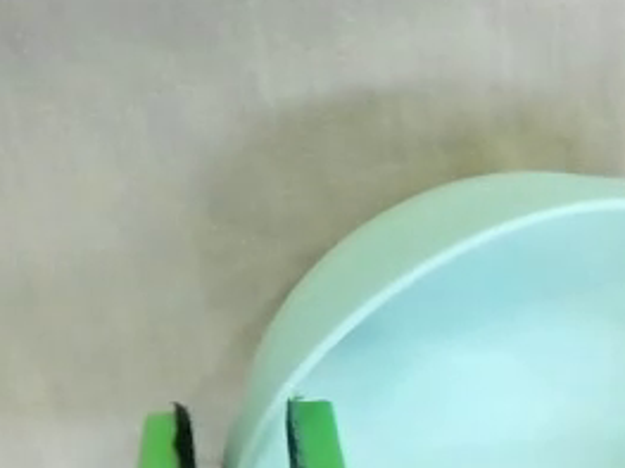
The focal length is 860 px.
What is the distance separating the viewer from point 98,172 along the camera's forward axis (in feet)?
0.54

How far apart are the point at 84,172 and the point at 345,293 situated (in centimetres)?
5.8

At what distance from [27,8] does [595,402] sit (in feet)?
0.49

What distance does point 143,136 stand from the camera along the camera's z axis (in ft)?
0.55

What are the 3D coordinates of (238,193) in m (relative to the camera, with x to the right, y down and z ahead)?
(-0.015, -0.008, 0.179)

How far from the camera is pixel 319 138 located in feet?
0.59

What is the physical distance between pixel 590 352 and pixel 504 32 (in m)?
0.07

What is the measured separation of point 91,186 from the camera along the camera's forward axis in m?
0.17

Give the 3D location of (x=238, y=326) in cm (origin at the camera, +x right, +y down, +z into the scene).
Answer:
(-1.6, 2.1, 19.3)

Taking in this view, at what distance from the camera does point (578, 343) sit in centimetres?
18.8

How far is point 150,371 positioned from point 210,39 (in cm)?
7.6

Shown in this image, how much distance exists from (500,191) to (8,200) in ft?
0.31

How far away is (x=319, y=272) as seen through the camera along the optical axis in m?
0.18

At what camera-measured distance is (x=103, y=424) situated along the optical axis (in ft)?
0.63

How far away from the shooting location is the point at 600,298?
0.596ft

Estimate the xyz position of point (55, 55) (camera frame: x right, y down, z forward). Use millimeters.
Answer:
(-47, -33, 152)

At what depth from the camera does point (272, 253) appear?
188 millimetres

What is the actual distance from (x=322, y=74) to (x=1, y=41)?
6.5 centimetres
